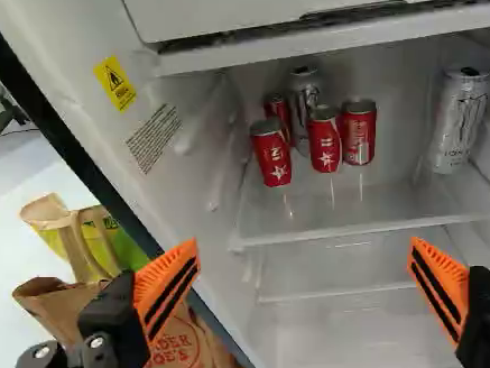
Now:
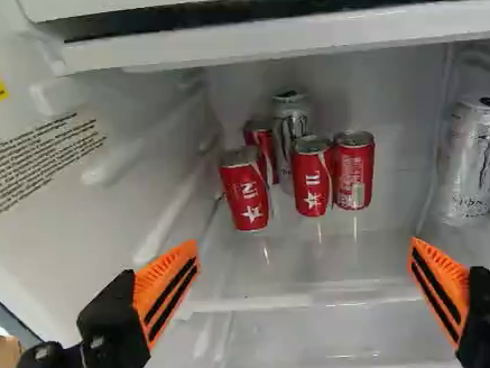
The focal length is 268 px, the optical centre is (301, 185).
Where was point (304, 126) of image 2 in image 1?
[316, 97]
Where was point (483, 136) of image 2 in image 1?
[462, 100]
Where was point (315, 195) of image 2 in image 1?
[328, 155]
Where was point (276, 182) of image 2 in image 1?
[293, 145]
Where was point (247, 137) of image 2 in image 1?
[266, 108]
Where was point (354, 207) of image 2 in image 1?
[360, 162]
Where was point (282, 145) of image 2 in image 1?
[298, 114]
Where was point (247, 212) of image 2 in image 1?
[275, 171]
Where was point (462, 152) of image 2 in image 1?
[446, 113]
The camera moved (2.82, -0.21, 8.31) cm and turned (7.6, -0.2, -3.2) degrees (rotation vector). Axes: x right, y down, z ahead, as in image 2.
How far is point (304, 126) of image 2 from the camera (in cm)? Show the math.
In image 1: (316, 97)
Lens distortion: small
Without the rotation = (316, 97) rotated by (-7.6, 0.2, 3.2) degrees = (320, 136)
Disparity in x = 320 − 304 = 16 px
Pixels from centre = 320 − 301 = 19 px
Depth = (focal length × move right − pixels from centre × move ahead) ÷ disparity = (268 × 2.82 − 19 × 8.31) ÷ 16 = (755.76 − 157.89) ÷ 16 = 597.87 ÷ 16 = 37.4 cm
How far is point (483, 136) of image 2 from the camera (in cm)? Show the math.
In image 1: (462, 100)
Lens distortion: small
Without the rotation = (462, 100) rotated by (-7.6, 0.2, 3.2) degrees = (462, 146)
Disparity in x = 462 − 483 = -21 px
Pixels from centre = 462 − 301 = 161 px
Depth = (focal length × move right − pixels from centre × move ahead) ÷ disparity = (268 × 2.82 − 161 × 8.31) ÷ (-21) = (755.76 − 1337.91) ÷ (-21) = -582.15 ÷ (-21) = 27.7 cm
